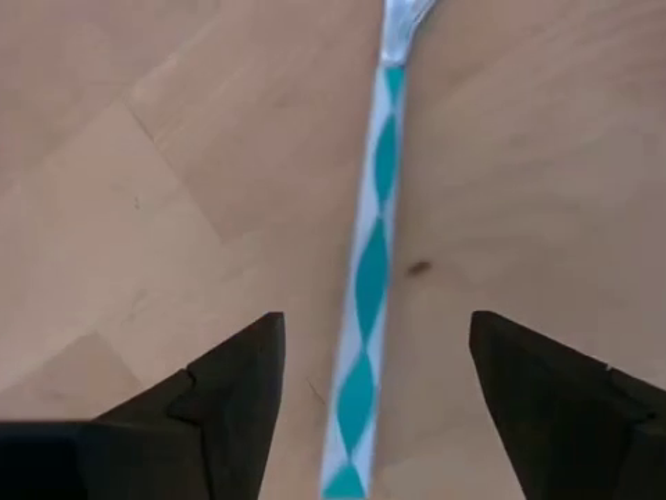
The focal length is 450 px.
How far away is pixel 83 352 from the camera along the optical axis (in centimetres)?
15.5

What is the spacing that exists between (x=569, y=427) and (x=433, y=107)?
0.086 meters

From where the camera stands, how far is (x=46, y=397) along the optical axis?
0.162 meters

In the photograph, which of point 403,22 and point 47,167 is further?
point 47,167

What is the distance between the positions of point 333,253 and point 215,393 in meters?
0.077

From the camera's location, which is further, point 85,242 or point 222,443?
point 85,242

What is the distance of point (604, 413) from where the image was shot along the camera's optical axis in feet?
0.198

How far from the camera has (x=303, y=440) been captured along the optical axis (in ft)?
0.512

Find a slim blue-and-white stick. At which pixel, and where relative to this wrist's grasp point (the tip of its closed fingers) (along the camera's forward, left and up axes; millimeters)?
(365, 278), offset (25, 1, 10)

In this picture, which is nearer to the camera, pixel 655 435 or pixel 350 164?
pixel 655 435

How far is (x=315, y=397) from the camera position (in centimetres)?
15.1

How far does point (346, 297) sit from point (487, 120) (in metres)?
0.065

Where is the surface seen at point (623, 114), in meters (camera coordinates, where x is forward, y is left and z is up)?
(0.118, -0.078, 0.036)

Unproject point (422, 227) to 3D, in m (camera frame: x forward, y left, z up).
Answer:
(0.132, -0.026, 0.007)

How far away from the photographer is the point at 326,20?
11.9 centimetres

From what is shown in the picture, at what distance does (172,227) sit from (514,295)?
10.7 cm

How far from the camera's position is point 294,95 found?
0.412 ft

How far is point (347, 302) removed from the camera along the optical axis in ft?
0.450
